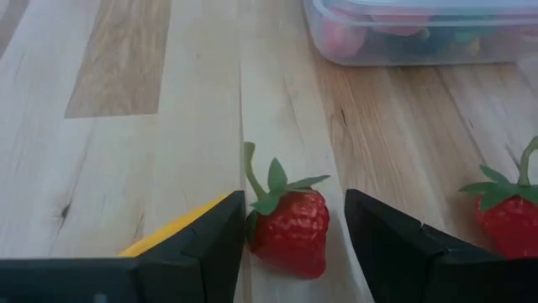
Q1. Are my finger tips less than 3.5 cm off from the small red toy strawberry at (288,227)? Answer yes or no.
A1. yes

